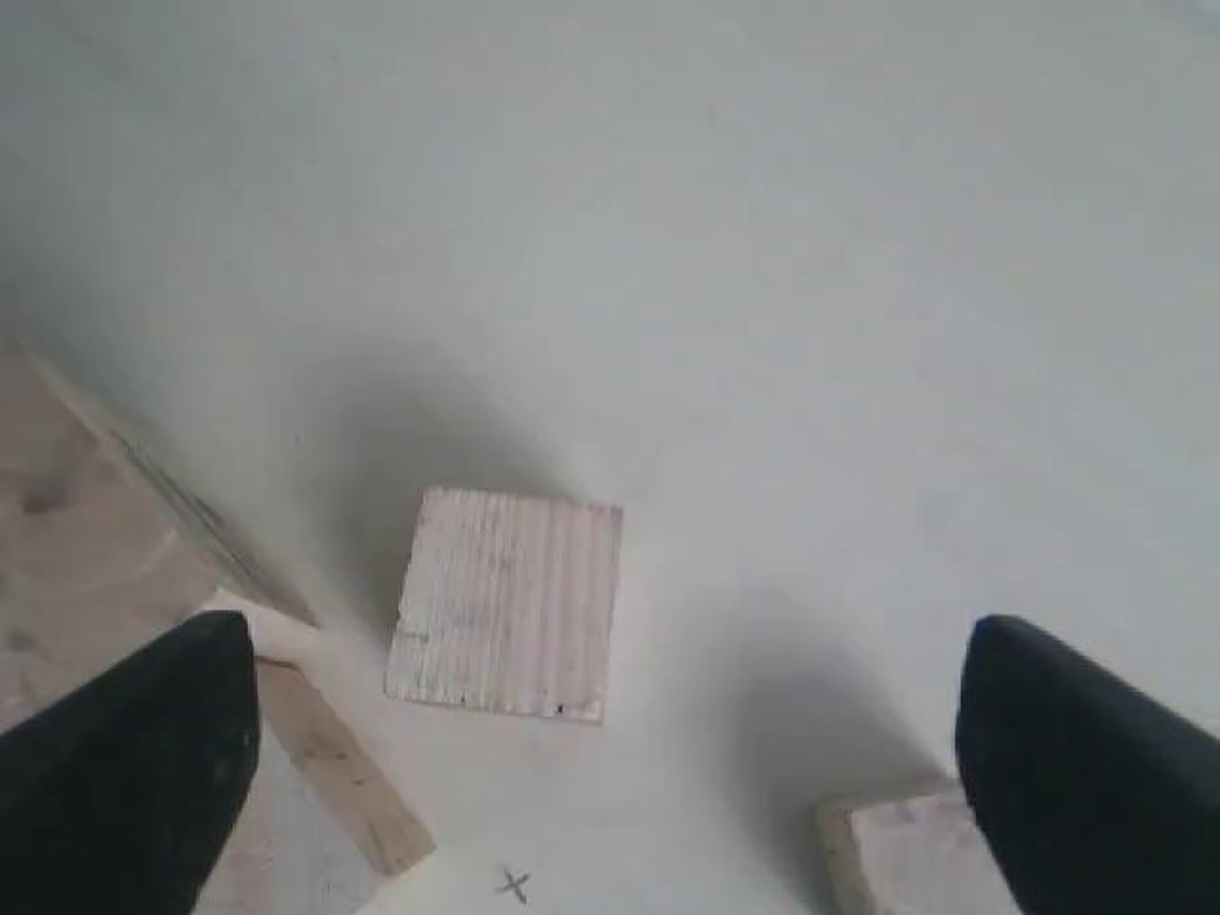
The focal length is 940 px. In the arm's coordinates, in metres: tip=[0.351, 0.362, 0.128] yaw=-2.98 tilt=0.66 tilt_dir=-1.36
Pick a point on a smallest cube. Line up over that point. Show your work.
Smallest cube: pixel (896, 854)
Where the gripper would land: (612, 690)
Offset right in the image ≈ 0.064 m
Offset up in the image ≈ -0.035 m
Image right, in the arm's axes = (cos(yaw), sin(yaw)) = (cos(-2.98), sin(-2.98)) = (-0.987, -0.161)
Image up, in the arm's axes = (-sin(yaw), cos(yaw)) = (0.161, -0.987)
Move = offset right * image right + offset up * image up = 0.064 * (-0.987, -0.161) + (-0.035) * (0.161, -0.987) = (-0.069, 0.024) m
Target = tip + move = (0.351, 0.362) + (-0.069, 0.024) = (0.282, 0.386) m
Length of the move = sqrt((-0.069)^2 + 0.024^2) = 0.073 m
Lined up already (within 0.02 m)? 0.073 >= 0.02, so no
